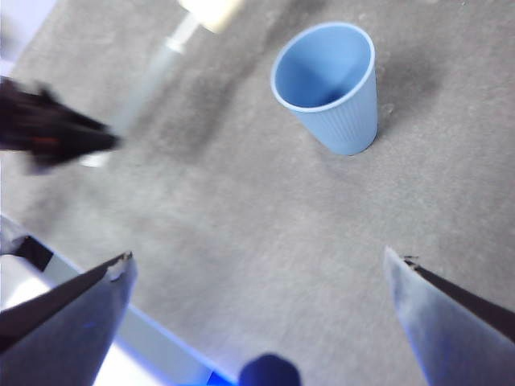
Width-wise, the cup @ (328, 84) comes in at 8.1 cm.
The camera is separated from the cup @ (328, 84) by 35.1 cm.
